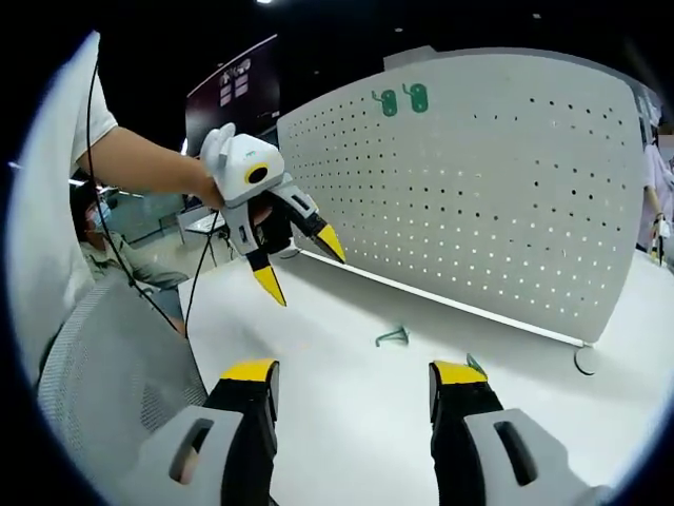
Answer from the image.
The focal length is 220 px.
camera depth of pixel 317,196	47 cm
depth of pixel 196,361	25 cm
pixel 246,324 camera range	34 cm
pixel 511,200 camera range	21 cm
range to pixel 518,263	23 cm
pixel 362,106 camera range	30 cm
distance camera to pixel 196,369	25 cm
